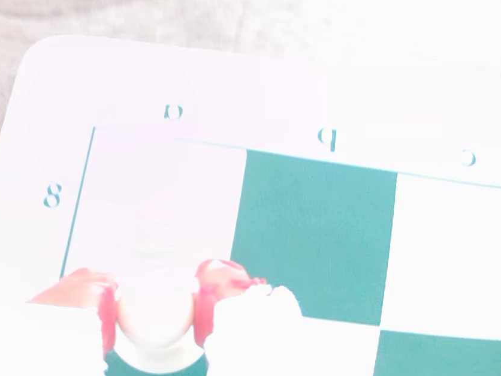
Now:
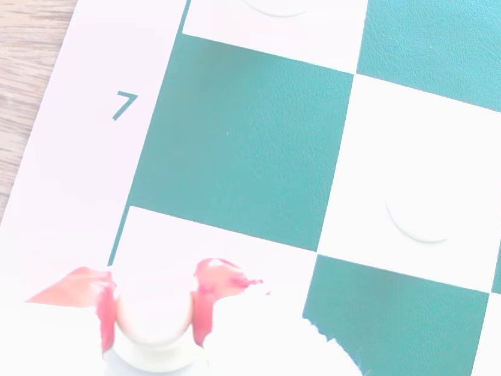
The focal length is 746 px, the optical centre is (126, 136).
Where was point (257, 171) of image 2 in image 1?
out of view
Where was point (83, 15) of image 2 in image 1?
out of view
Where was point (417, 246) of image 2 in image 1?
out of view
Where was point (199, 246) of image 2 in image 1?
out of view
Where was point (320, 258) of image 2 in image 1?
out of view
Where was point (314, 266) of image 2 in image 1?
out of view
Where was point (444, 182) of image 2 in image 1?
out of view
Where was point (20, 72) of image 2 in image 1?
out of view
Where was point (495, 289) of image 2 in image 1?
out of view
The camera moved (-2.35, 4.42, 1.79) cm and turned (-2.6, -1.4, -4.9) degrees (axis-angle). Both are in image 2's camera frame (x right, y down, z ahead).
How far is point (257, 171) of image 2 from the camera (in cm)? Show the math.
Same point in image 1: out of view, so can't triangulate
Depth ≈ 13.8 cm
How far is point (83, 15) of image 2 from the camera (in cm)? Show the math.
Same point in image 1: out of view, so can't triangulate
Depth ≈ 15.3 cm
